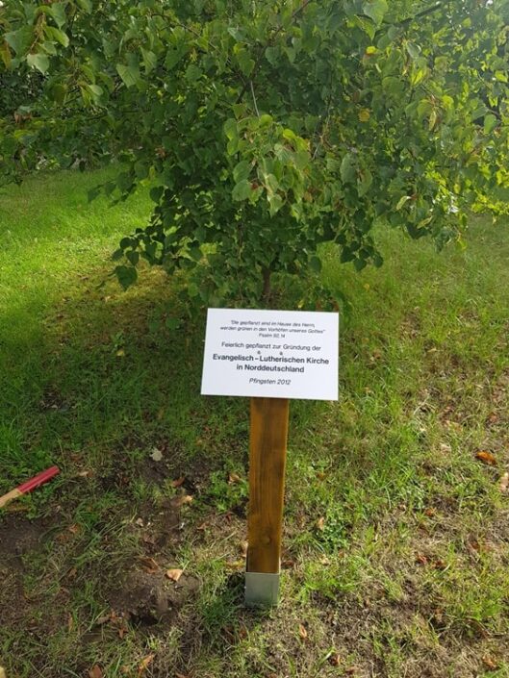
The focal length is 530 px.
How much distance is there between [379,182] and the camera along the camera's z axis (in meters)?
2.06

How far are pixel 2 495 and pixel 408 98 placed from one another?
7.40 feet

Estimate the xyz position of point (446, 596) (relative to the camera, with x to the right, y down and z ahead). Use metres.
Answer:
(0.71, 0.95, 1.95)

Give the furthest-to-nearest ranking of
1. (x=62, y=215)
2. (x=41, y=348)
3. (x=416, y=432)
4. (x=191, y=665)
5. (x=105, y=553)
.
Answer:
1. (x=62, y=215)
2. (x=41, y=348)
3. (x=416, y=432)
4. (x=105, y=553)
5. (x=191, y=665)

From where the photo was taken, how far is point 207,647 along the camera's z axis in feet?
5.92

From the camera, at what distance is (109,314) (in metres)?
3.48

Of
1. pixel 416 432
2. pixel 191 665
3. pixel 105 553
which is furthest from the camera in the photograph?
pixel 416 432

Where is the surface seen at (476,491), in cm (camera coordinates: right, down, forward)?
(101, 69, 239)

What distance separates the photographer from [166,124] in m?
2.03

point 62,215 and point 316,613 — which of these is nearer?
point 316,613

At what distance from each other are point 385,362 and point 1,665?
229cm

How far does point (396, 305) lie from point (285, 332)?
225cm

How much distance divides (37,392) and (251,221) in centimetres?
154

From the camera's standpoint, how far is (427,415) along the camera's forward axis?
2.77 metres

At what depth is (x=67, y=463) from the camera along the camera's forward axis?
246 centimetres

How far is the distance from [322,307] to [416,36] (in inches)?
46.6

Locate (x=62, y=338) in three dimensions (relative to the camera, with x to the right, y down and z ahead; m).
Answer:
(-1.19, -0.01, 3.26)

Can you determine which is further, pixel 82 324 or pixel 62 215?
pixel 62 215

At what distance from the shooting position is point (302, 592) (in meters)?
1.97

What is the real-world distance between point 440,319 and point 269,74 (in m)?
2.00

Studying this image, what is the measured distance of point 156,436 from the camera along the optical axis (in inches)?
103

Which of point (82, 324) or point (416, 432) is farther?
point (82, 324)

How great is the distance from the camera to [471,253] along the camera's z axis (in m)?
4.38
